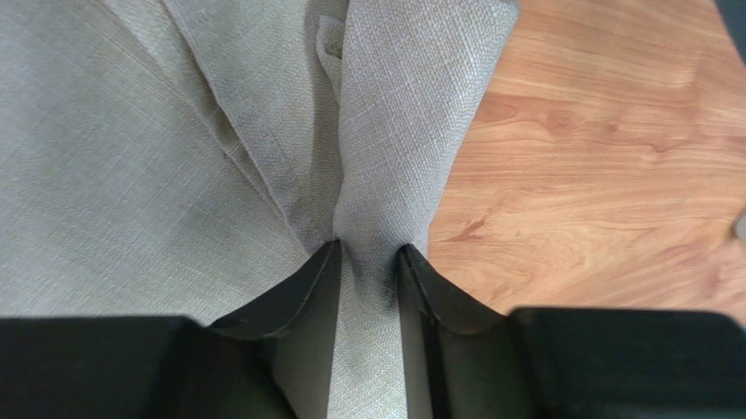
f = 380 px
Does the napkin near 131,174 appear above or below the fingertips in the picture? above
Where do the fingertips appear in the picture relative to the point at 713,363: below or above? above
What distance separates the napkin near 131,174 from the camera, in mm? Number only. 118
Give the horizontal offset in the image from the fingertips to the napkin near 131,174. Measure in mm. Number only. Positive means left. 74
